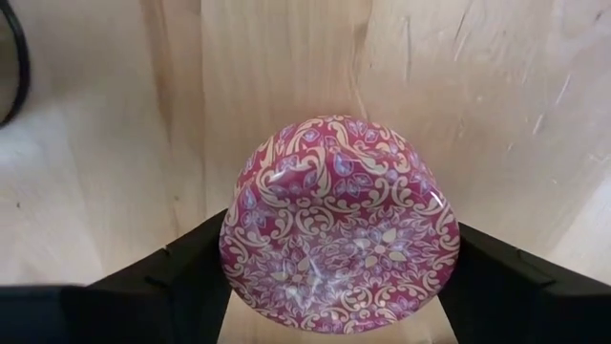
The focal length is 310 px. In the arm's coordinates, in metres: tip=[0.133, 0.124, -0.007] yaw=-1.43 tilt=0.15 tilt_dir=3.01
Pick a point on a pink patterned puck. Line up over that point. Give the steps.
Pink patterned puck: pixel (340, 225)
Spot straight below the gripper: (334, 223)
Offset right in the picture ≈ -0.001 m
Offset up in the picture ≈ 0.021 m
Picture right, in the arm's axes = (cos(yaw), sin(yaw)) = (cos(-1.43), sin(-1.43)) = (0.140, -0.990)
Picture up, in the arm's axes = (-sin(yaw), cos(yaw)) = (0.990, 0.140)
Move = offset right × picture right + offset up × picture up = -0.001 × (0.140, -0.990) + 0.021 × (0.990, 0.140) = (0.021, 0.004) m
Target = tip + move = (0.133, 0.124) + (0.021, 0.004) = (0.154, 0.128) m
Distance to move = √(0.021² + 0.004²) = 0.021 m
Lined up before the move (within 0.02 m)? 0.021 ≥ 0.02, so no
